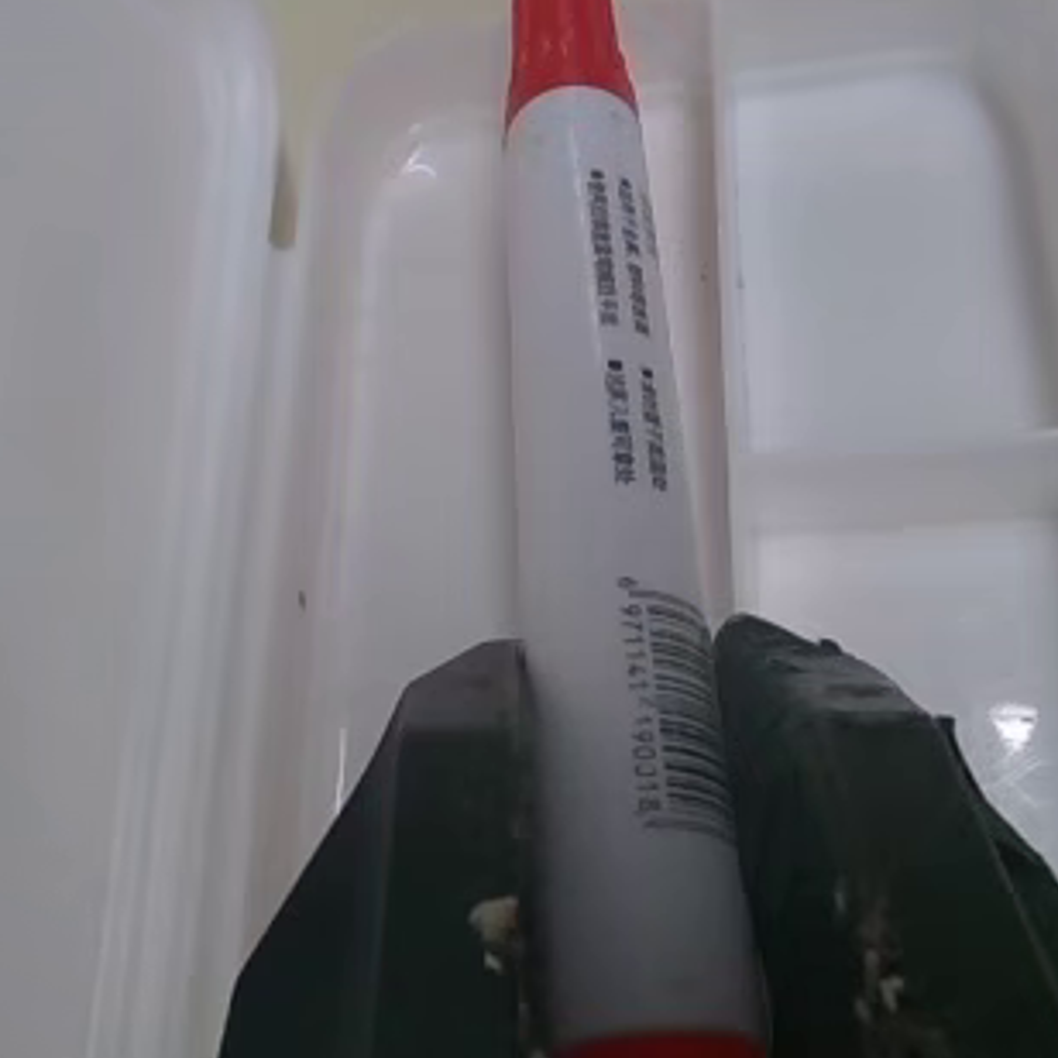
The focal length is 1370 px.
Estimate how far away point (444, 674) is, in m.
0.10
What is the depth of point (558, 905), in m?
0.09
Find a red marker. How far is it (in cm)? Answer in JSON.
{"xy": [644, 915], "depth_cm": 8.2}
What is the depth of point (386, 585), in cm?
15.5
